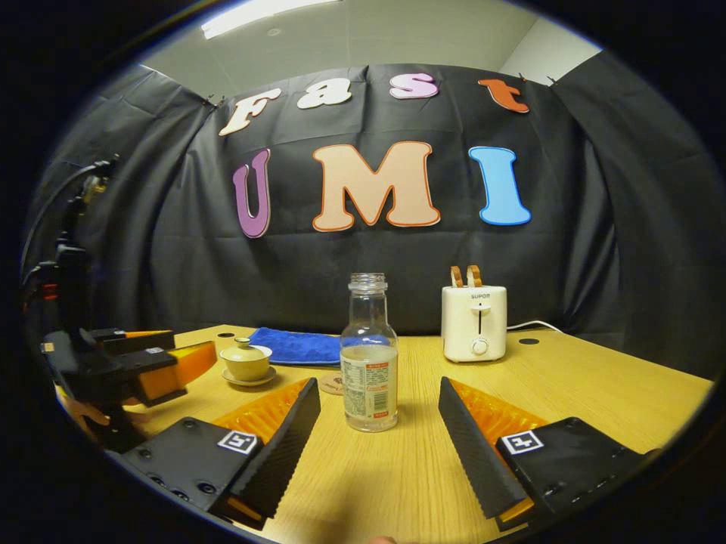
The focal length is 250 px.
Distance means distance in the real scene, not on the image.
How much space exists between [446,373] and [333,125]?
0.903 m

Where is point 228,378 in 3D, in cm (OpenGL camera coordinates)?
(-21.8, -18.8, -30.3)

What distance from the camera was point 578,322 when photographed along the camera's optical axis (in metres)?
0.522

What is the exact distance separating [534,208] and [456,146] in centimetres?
32.7

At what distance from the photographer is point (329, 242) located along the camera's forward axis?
699 millimetres

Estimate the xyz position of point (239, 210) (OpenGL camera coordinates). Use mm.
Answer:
(-455, 255, -770)

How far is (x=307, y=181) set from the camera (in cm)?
70.3

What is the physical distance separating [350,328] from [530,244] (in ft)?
2.014

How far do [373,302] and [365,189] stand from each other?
52.3 centimetres

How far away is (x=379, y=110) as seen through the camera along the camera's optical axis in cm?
68.4

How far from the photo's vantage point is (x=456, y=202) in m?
0.627

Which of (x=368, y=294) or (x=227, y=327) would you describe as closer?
(x=368, y=294)

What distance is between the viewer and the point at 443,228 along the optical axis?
0.636m

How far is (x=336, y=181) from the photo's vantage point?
2.196 feet

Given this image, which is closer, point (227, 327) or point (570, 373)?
point (570, 373)

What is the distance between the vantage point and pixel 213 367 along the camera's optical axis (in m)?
0.379

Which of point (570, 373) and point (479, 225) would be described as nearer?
point (570, 373)

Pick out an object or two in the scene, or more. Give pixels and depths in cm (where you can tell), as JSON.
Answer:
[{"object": "wooden table", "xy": [578, 385]}, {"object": "white toaster", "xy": [473, 323], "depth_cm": 40.8}]
